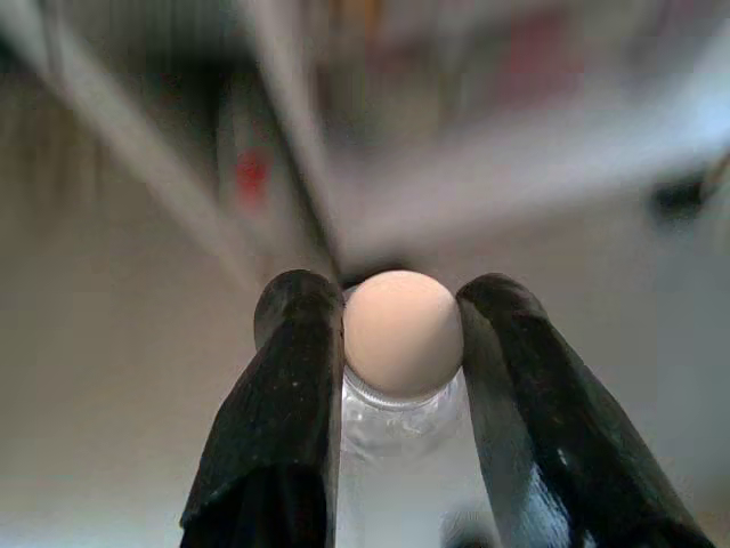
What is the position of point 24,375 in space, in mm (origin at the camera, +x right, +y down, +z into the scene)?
(-607, 178, 813)

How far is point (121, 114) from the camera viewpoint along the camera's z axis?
0.42 metres

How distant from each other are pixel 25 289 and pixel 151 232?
9.99 inches

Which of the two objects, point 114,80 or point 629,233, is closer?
point 114,80

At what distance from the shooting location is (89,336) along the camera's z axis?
0.81 metres

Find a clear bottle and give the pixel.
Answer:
(395, 441)

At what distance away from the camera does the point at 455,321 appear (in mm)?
96

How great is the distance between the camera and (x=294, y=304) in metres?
0.09

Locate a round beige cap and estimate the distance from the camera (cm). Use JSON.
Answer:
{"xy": [402, 332], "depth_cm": 9.2}

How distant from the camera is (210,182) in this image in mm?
578

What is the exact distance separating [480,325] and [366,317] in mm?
23

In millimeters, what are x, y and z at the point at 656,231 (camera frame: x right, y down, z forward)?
(488, -72, 783)

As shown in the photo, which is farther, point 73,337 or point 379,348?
point 73,337

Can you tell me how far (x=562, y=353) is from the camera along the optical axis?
69mm

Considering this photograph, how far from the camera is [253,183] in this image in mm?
584

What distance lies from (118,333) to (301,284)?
83.9cm

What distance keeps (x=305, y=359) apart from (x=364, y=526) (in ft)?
2.16

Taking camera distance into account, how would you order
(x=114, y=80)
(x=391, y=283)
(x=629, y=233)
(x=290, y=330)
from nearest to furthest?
1. (x=290, y=330)
2. (x=391, y=283)
3. (x=114, y=80)
4. (x=629, y=233)

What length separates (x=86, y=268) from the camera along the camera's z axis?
2.759ft
